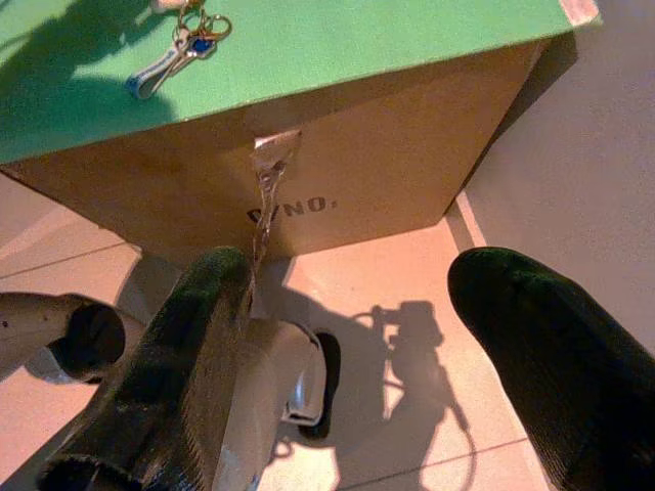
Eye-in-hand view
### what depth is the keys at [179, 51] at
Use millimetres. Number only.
328

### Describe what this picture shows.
Two dark gripper fingers reach toward a cardboard box with a green top and a bunch of keys on it, with shadows cast across the pale tiled floor.

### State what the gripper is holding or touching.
It doesn't appear to be holding anything.

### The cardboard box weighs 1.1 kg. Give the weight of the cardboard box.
The cardboard box weighs 1.1 kg.

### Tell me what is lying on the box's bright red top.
The top of the box is green, not red, and a bunch of keys is lying on it.

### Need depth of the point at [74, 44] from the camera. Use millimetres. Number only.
342

